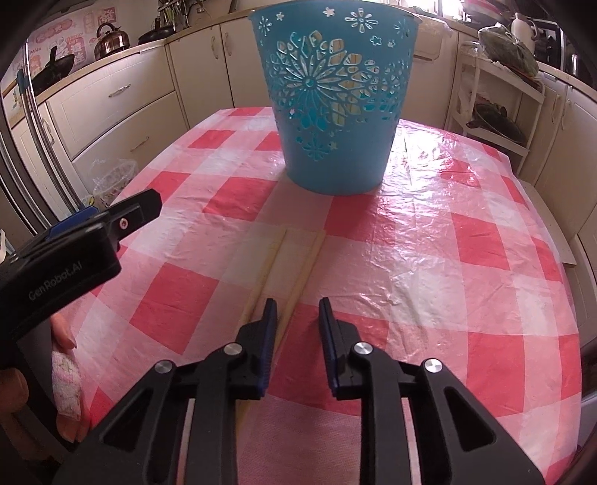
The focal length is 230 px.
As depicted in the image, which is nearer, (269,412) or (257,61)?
(269,412)

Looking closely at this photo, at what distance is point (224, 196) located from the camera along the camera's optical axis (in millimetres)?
202

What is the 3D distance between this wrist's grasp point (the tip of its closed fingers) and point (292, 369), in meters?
0.033

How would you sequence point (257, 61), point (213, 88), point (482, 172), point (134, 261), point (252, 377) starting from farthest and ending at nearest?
point (213, 88) → point (257, 61) → point (482, 172) → point (134, 261) → point (252, 377)

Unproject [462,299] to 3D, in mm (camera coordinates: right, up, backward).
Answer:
(110, -33, -122)

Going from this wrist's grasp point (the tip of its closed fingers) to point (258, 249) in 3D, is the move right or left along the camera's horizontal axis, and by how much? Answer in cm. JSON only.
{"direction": "left", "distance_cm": 2.9}

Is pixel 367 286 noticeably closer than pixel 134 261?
Yes

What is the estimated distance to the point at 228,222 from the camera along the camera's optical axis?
0.180 metres

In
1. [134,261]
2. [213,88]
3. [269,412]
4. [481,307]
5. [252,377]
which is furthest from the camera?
[213,88]

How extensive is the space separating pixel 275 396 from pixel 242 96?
130.0 centimetres

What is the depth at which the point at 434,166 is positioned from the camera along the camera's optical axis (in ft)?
0.722

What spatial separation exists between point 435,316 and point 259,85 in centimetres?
122.8

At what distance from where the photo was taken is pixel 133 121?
0.799 metres

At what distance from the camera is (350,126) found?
137 mm

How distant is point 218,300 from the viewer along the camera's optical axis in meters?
0.136

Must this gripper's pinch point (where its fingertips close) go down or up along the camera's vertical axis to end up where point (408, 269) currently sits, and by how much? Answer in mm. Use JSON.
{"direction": "up", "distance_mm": 23}

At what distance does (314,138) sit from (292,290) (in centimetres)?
10.7

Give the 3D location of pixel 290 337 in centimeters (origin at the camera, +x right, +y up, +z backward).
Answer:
(-0.4, -4.8, -12.0)

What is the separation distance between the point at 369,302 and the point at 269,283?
6.3cm

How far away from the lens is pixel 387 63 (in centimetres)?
9.9

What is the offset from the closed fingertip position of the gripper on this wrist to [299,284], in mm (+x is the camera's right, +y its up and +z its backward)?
(0, 15, -12)

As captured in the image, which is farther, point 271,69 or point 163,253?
point 163,253

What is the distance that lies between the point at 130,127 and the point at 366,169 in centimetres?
122.8

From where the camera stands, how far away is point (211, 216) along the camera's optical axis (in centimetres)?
18.5

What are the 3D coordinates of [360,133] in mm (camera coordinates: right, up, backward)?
(43, 82, -143)

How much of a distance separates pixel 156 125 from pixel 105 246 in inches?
53.22

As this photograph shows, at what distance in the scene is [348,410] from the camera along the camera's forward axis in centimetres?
9.2
